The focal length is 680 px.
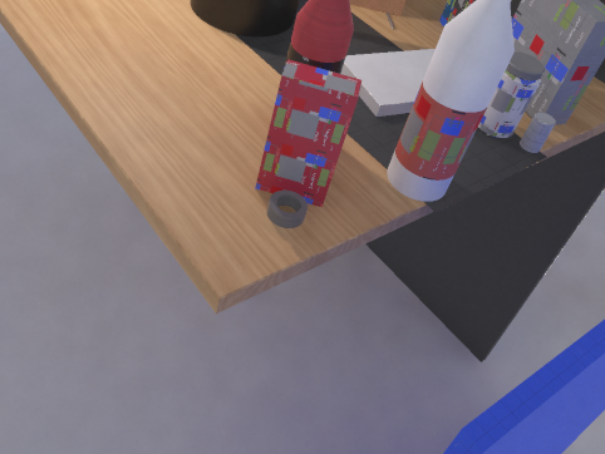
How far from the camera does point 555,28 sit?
107.9cm

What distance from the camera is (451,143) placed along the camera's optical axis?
0.868m

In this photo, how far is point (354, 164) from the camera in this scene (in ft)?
3.163

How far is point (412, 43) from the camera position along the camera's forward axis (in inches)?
49.51

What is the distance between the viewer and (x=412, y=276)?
6.639 feet

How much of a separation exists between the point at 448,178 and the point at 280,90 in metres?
0.284

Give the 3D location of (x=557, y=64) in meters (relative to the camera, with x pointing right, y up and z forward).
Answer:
(0.411, 0.262, 1.085)

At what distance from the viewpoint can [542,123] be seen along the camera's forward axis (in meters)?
1.042

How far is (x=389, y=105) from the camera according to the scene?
1053mm

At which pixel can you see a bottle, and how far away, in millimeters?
(455,93), 816 millimeters

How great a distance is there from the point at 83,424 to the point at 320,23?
1129 millimetres

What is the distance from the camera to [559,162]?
1.514m

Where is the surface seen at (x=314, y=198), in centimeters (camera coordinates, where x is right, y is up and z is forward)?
(1.5, 3.7, 87.8)

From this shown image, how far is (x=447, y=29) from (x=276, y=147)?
24.9cm
